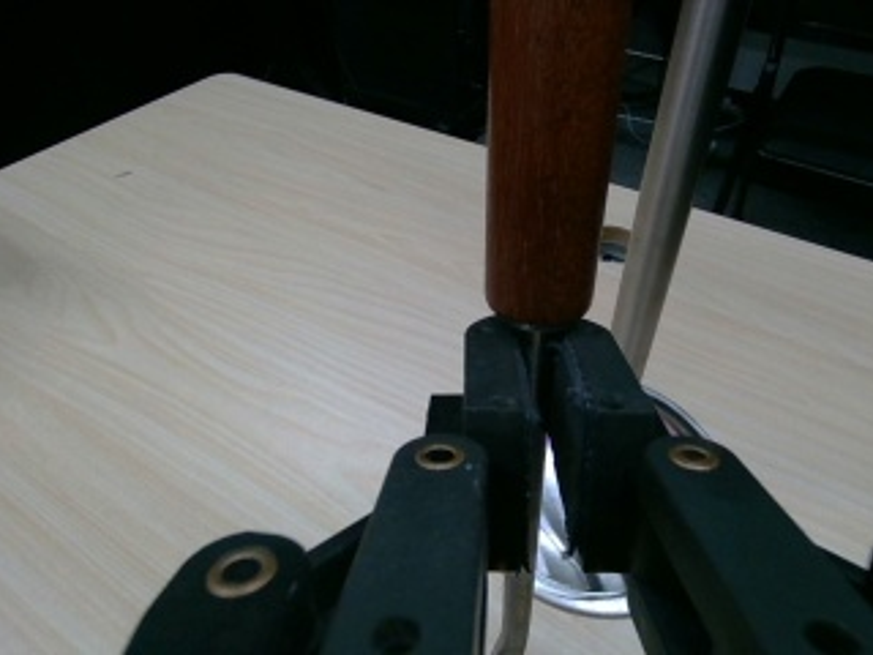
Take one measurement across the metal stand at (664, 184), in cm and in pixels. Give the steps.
Physical size ≈ 1.7 cm
Opposite edges: (641, 179), (692, 190)
Apparent size = √((692 - 641)² + (190 - 179)²) = 52 px
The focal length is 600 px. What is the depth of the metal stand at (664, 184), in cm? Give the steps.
Depth = focal length × physical size / apparent size = 600 × 1.7 / 52 = 19.6 cm
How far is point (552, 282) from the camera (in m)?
0.090
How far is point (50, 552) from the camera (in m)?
0.301
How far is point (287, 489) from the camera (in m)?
0.326
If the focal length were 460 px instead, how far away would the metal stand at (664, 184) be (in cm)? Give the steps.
Depth = focal length × physical size / apparent size = 460 × 1.7 / 52 = 15.0 cm
